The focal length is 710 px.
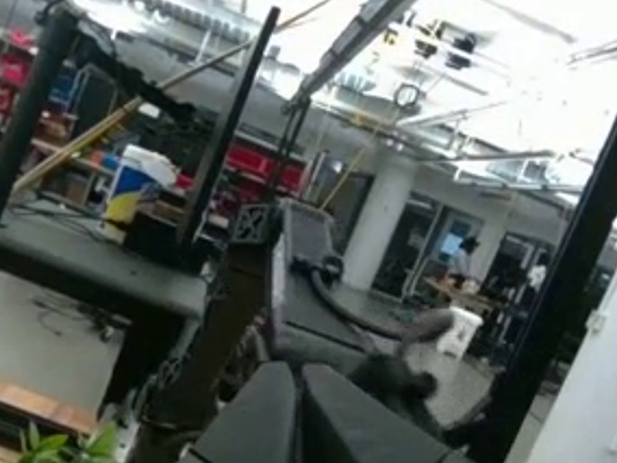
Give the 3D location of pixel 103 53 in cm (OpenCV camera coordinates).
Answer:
(-38.8, -33.5, 130.9)

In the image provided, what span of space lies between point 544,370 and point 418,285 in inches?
162.69

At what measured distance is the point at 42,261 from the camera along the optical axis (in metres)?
1.20

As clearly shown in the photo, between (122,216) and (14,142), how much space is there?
0.41 m

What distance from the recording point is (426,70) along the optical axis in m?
4.81

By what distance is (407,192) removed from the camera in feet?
16.22

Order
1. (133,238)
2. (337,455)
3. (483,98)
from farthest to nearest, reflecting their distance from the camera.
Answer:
1. (483,98)
2. (133,238)
3. (337,455)

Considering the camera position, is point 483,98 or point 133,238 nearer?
point 133,238

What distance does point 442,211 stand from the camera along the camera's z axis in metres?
4.97

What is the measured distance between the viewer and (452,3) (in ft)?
15.47

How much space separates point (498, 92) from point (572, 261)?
13.834ft

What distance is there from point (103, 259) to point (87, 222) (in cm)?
32.4

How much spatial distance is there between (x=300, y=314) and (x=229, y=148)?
1.01 metres

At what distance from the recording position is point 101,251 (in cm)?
139.4

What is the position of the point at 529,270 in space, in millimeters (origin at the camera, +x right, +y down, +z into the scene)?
(1463, 270, 4891)

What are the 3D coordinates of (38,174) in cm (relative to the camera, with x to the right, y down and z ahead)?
(-55.1, -11.5, 138.9)

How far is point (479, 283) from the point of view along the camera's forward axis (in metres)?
4.94

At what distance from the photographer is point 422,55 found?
4791 millimetres

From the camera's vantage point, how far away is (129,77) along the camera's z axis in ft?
4.60

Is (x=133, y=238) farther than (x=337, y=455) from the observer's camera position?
Yes

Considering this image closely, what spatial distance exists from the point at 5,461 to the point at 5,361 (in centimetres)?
219.1

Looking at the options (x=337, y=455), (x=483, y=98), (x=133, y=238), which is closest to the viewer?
(x=337, y=455)
